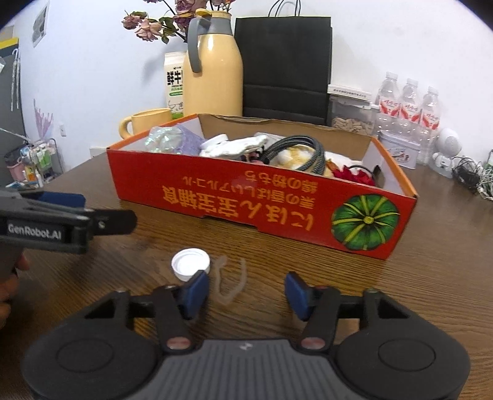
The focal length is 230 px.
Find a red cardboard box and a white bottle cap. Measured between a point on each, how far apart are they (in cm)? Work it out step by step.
Red cardboard box: at (262, 200), depth ≈ 19.5 cm
White bottle cap: at (191, 263), depth ≈ 17.3 cm
Difference across the image ≈ 7.6 cm
Depth difference = 19.5 − 17.3 = 2.2 cm
Total distance = √(difference across the image² + depth difference²) = √(7.6² + 2.2²) = 7.9 cm
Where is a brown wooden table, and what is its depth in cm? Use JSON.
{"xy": [431, 292], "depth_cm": 15.3}
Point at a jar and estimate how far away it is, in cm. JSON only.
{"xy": [351, 113], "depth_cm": 43.7}
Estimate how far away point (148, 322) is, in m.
0.127
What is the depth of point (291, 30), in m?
0.390
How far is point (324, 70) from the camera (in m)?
0.412
